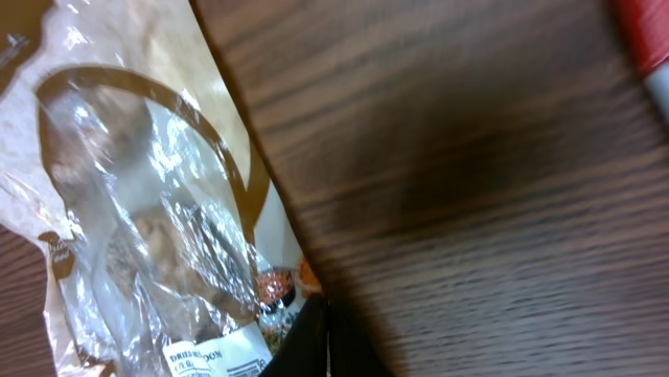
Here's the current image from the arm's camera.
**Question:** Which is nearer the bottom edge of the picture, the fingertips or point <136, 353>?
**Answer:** Point <136, 353> is closer to the bottom edge than the fingertips.

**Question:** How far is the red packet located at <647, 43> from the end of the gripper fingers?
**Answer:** The fingertips are 102 mm from the red packet located at <647, 43>.

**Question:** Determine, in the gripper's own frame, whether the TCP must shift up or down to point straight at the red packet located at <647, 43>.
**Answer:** For pointing at the red packet located at <647, 43>, the required vertical shift in the gripper's frame is up.

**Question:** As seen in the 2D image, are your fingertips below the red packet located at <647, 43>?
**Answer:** Yes.

